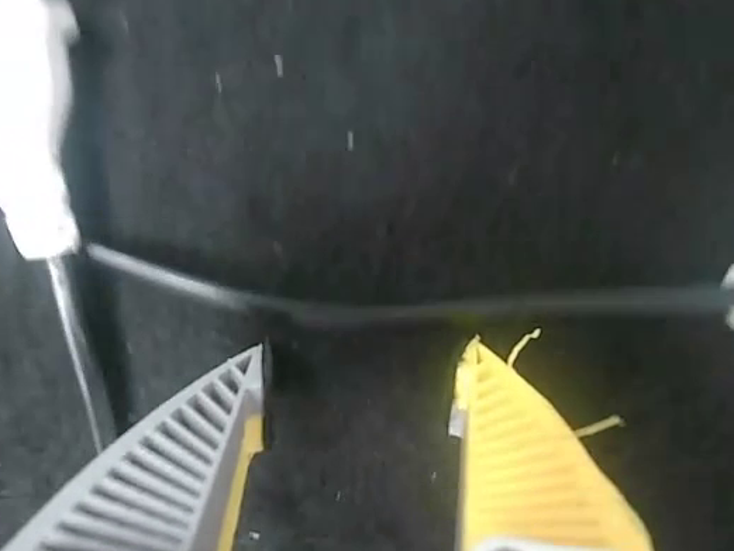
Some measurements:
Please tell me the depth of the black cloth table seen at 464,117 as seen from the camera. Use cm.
11.8 centimeters.

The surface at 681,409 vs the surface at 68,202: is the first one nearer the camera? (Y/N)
N.

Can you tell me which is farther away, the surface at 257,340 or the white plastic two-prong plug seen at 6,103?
The surface at 257,340.

